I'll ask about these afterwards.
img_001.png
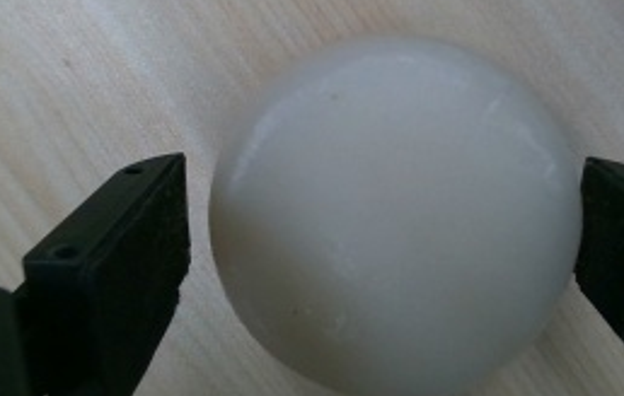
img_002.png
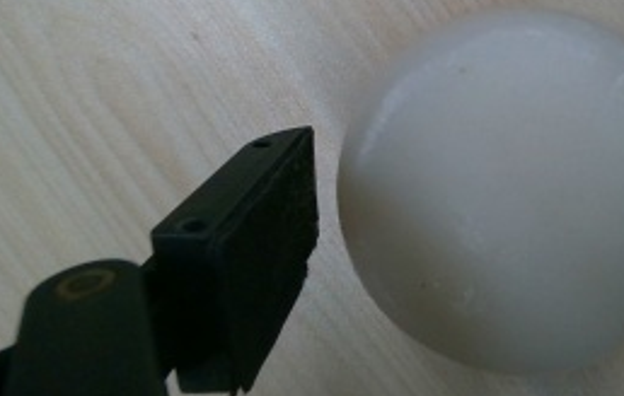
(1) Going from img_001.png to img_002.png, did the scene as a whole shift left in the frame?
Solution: no
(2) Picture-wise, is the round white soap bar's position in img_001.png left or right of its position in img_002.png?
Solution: left
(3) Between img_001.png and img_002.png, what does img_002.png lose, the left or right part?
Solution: right
